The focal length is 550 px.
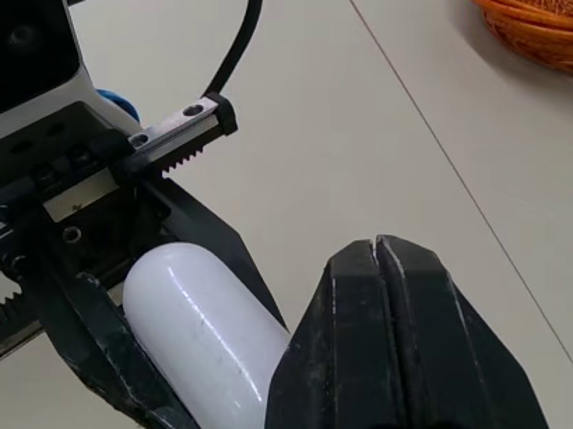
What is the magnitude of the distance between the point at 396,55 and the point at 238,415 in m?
0.455

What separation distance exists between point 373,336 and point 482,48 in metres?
0.498

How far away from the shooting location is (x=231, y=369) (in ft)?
0.318

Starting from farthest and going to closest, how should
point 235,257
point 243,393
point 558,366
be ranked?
1. point 558,366
2. point 235,257
3. point 243,393

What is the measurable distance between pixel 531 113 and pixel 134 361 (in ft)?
1.354

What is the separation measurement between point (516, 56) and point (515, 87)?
48mm

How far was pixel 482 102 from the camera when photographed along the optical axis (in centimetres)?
44.7

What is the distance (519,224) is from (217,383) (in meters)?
0.318

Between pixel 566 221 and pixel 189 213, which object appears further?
pixel 566 221

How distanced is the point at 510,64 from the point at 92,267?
442 millimetres

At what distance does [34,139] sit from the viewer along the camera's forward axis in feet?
0.492

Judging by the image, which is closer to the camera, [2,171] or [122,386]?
[122,386]

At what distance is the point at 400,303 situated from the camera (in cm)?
7.0

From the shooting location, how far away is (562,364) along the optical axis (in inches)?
11.72

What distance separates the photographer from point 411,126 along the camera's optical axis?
431 mm

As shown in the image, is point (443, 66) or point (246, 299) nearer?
point (246, 299)

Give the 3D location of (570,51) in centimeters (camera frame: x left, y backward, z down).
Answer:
(-23.8, -42.7, -13.7)

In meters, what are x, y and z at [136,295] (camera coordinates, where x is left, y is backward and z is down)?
(0.032, -0.119, 0.017)

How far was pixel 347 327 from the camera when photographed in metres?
0.067

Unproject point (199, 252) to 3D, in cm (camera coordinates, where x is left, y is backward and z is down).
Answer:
(2.0, -12.6, 0.9)

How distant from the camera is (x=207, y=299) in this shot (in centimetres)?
10.9

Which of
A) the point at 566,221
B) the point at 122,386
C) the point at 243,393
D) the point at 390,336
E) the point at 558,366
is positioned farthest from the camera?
the point at 566,221

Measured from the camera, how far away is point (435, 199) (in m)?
0.381
